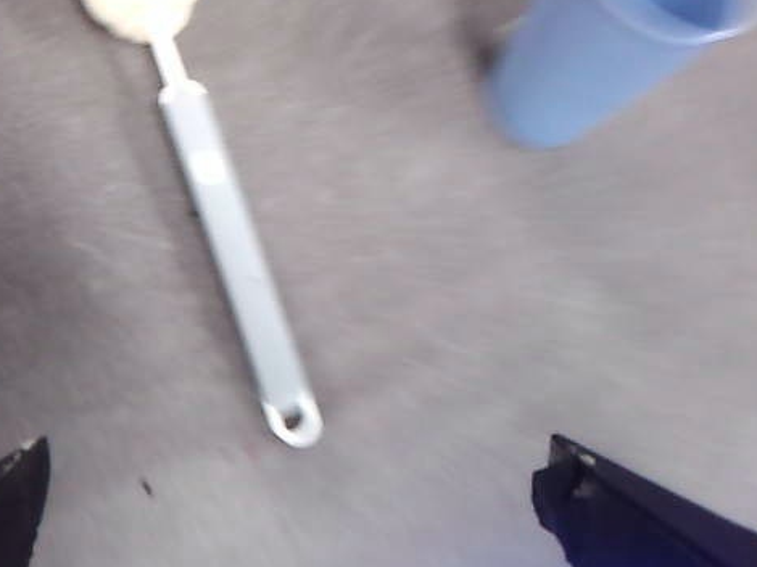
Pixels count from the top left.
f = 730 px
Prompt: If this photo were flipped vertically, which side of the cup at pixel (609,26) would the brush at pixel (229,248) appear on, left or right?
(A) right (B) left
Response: (B)

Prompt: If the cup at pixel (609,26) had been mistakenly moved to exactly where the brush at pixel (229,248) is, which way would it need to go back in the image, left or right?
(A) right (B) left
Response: (A)

